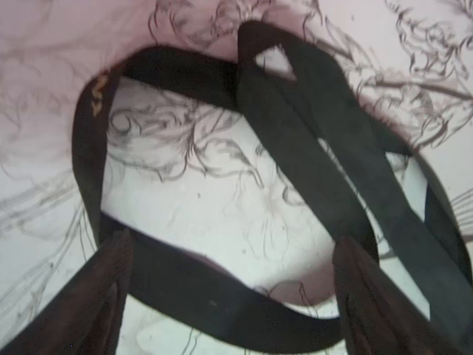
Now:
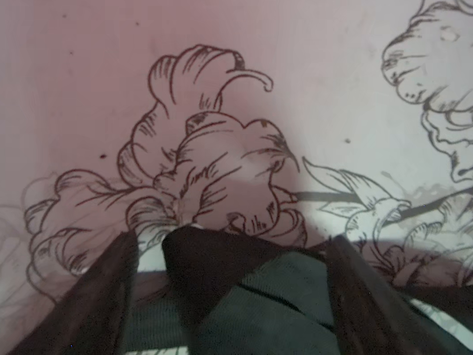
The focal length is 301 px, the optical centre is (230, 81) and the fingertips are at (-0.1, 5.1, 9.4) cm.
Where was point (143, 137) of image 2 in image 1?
out of view
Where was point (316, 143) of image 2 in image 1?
[334, 11]
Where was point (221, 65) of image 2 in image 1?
out of view
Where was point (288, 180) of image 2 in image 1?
[314, 27]
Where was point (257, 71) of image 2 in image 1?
out of view
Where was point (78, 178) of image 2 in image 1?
out of view
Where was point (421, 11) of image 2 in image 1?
out of view
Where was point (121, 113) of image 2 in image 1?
out of view
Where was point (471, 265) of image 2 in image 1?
[416, 143]
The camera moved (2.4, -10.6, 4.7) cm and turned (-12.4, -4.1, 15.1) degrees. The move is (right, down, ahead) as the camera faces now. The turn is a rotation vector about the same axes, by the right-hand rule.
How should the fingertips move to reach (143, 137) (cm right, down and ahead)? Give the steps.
In image 1: out of view, so can't triangulate
Depth ≈ 9.3 cm
Right of the camera = (x − centre x) × depth / focal length = (143 − 230) × 9.3 / 301 = -2.7 cm
Down from the camera = (y − centre y) × depth / focal length = (137 − 81) × 9.3 / 301 = 1.7 cm
From the fingertips = (right, down, depth) − fingertips = (-2.7, 1.7, 9.3) − (-0.1, 5.1, 9.4) = (-2.6, -3.4, -0.1) cm
Between the fingers? no
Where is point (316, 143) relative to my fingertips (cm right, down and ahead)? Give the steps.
In image 1: (334, 11)
Lens distortion: small
Without the rotation = (334, 11) rotated by (12.4, 4.1, -15.1) degrees = (335, -97)
Parallax in y = -97 − 143 = -240 px
Pixels from centre = -97 − 81 = -178 px
Depth = (focal length × move down − pixels from centre × move ahead) / parallax = (301 × (-10.6) − (-178) × 4.7) / (-240) = (-3190.6 − (-836.6)) / (-240) = -2354 / (-240) = 9.8 cm
Right of the camera = (x − centre x) × depth / focal length = (316 − 230) × 9.8 / 301 = 2.8 cm
Down from the camera = (y − centre y) × depth / focal length = (143 − 81) × 9.8 / 301 = 2.0 cm
From the fingertips = (right, down, depth) − fingertips = (2.8, 2.0, 9.8) − (-0.1, 5.1, 9.4) = (2.9, -3.1, 0.4) cm
Between the fingers? no
